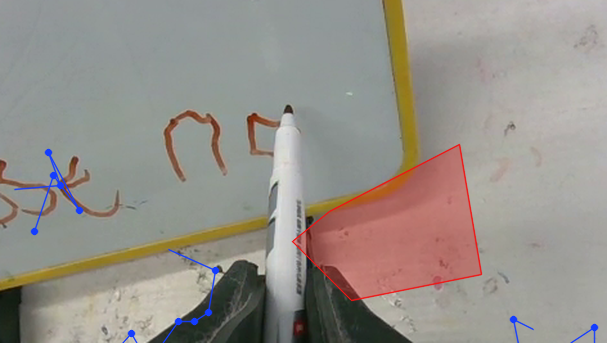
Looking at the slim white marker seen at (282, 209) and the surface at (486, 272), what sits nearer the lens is the slim white marker seen at (282, 209).
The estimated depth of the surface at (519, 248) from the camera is 22.3 centimeters.
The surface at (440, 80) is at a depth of 25.9 centimeters.
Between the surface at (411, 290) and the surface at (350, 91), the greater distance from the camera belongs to the surface at (411, 290).
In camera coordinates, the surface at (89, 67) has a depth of 17.8 centimeters.
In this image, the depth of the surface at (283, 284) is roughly 12.6 centimeters.
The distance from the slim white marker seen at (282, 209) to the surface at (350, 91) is 5.9 centimeters.
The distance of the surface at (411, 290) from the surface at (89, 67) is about 14.6 centimeters.
